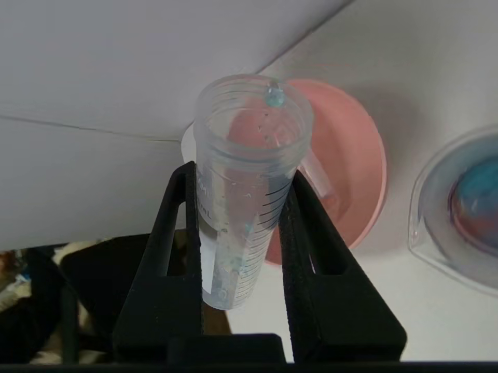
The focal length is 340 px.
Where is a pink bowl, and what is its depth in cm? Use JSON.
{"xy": [347, 143], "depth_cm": 29.1}
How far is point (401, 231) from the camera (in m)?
0.278
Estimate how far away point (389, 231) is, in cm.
28.4
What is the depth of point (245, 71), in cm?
36.8
